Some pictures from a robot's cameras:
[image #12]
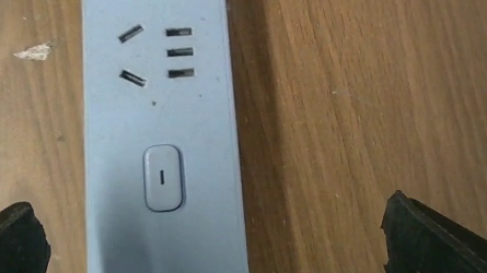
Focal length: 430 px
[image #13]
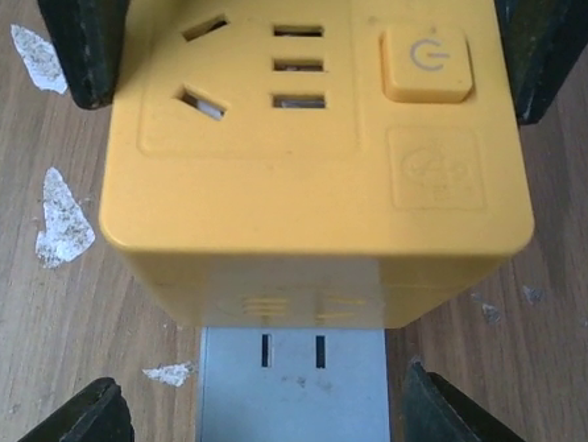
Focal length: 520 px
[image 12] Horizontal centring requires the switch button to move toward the right.
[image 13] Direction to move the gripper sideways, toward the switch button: right.
